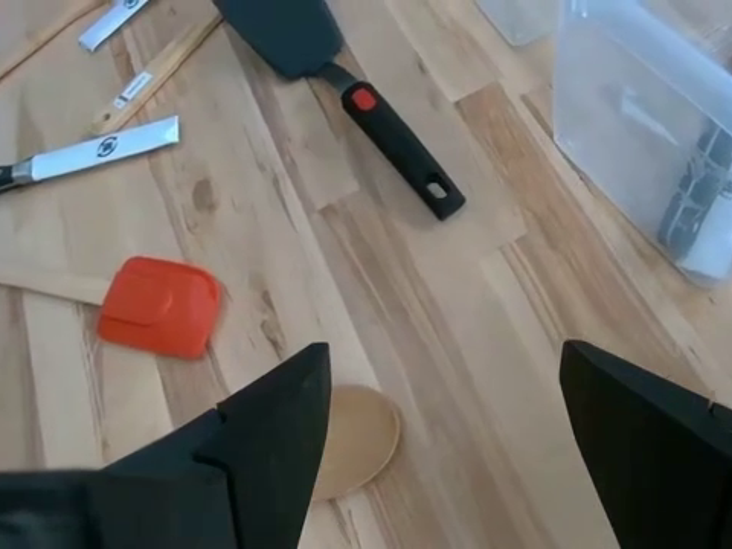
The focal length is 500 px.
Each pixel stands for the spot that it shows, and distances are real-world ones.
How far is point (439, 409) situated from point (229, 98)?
0.306m

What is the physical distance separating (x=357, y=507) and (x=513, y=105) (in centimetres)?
29.0

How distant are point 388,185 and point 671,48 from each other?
20.7 centimetres

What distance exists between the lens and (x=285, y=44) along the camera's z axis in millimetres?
407

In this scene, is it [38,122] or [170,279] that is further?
[38,122]

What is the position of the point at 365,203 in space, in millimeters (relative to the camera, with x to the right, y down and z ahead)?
(0, -51, 356)

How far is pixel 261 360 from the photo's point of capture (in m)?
0.334

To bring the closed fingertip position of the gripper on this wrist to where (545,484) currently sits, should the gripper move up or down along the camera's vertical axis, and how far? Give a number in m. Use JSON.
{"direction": "down", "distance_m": 0.098}

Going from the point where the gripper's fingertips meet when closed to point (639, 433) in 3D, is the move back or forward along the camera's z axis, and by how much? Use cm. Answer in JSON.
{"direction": "back", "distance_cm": 3.5}

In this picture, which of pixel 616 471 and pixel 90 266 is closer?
pixel 616 471

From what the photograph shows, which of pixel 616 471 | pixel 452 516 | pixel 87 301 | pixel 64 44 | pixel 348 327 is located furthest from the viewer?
pixel 64 44

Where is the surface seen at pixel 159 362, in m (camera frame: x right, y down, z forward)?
(-0.141, 0.060, 0.351)

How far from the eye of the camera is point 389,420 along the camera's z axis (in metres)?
0.296

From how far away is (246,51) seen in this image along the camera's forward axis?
17.22 inches

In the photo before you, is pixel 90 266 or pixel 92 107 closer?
pixel 90 266

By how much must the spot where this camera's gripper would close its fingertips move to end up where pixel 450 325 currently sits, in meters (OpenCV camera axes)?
(0.034, 0.014, 0.202)

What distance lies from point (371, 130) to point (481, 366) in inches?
7.02

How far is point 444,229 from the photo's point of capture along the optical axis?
13.13 inches

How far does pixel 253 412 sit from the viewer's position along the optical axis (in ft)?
0.241

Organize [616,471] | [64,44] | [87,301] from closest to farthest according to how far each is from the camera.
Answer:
[616,471]
[87,301]
[64,44]

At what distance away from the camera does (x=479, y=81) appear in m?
0.369

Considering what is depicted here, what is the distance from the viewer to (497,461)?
27.5 cm

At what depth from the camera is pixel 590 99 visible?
25.6cm

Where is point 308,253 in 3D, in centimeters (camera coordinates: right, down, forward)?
(-3.9, -1.4, 35.2)

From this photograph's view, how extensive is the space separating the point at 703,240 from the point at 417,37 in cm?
26.8

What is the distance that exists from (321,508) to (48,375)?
225mm

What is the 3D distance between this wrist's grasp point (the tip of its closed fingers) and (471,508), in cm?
20.1
